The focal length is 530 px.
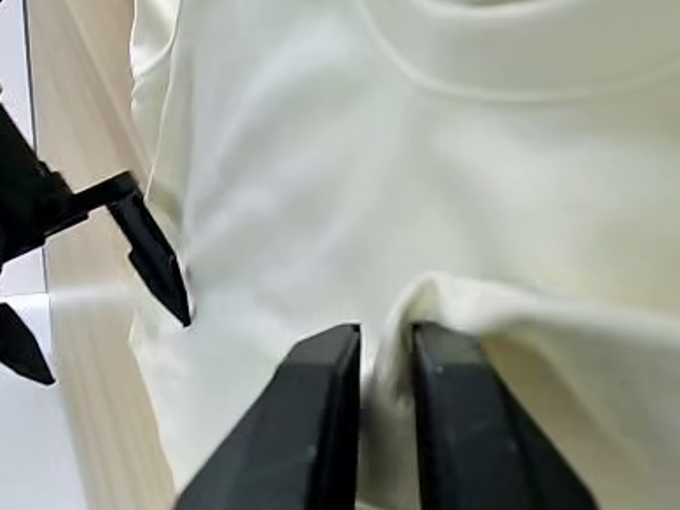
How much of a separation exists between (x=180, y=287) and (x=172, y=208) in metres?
0.045

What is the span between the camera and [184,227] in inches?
11.77

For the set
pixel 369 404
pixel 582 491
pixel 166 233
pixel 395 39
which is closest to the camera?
pixel 582 491

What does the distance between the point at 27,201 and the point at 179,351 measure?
10.9 cm

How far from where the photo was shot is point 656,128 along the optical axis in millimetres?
93

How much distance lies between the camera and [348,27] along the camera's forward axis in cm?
15.8

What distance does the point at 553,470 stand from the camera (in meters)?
0.059

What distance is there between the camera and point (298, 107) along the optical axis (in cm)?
18.4

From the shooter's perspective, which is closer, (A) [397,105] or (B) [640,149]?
(B) [640,149]

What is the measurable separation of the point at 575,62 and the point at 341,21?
0.082 meters

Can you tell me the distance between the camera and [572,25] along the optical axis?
9.9 cm

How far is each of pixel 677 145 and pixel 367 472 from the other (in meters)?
0.078

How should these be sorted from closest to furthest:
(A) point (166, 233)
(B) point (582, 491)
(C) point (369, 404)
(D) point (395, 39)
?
(B) point (582, 491), (C) point (369, 404), (D) point (395, 39), (A) point (166, 233)

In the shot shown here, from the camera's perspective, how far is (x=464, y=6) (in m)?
0.119

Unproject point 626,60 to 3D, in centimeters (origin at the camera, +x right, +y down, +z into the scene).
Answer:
(5.1, -3.5, 9.3)

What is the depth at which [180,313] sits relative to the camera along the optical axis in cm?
29.8

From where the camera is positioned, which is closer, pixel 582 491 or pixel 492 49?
pixel 582 491

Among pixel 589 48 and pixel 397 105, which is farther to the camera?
pixel 397 105

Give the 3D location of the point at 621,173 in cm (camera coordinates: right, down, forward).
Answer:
(5.3, -1.5, 9.7)

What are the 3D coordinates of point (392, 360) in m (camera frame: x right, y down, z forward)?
(0.009, 0.018, 0.089)

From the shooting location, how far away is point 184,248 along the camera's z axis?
0.300 meters

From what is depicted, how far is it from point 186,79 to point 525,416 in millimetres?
236
